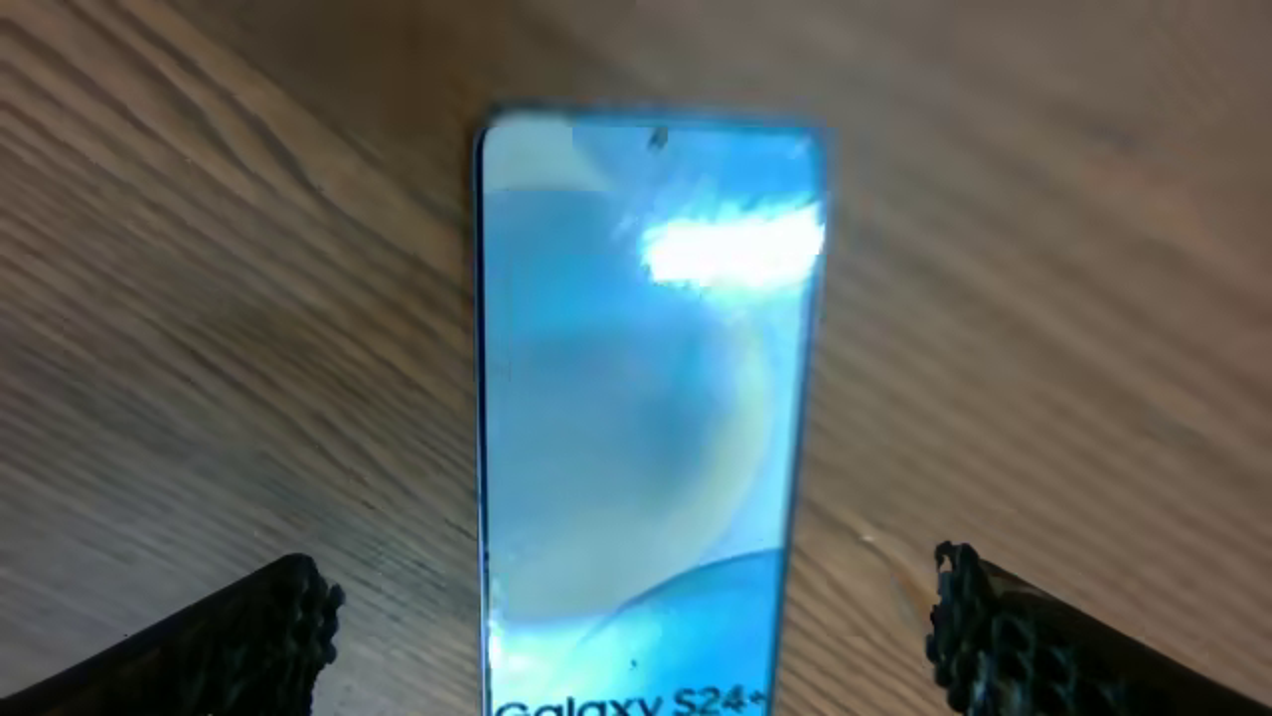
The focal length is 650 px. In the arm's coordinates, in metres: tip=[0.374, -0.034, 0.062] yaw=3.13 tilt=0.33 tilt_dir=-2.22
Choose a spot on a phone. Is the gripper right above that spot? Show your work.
Phone: pixel (646, 378)
Where the gripper would land: (586, 462)
Error right in the image ≈ 0.014 m
Error up in the image ≈ 0.019 m
Image right, in the arm's axes = (cos(yaw), sin(yaw)) = (cos(3.13), sin(3.13)) = (-1.000, 0.012)
Image up, in the arm's axes = (-sin(yaw), cos(yaw)) = (-0.012, -1.000)
Move = error right · image right + error up · image up = 0.014 · (-1.000, 0.012) + 0.019 · (-0.012, -1.000) = (-0.014, -0.019) m
Goal = tip + move = (0.374, -0.034) + (-0.014, -0.019) = (0.360, -0.053) m
Length of the move = √((-0.014)² + (-0.019)²) = 0.024 m
Lined up (within 0.02 m)? 0.024 ≥ 0.02, so no
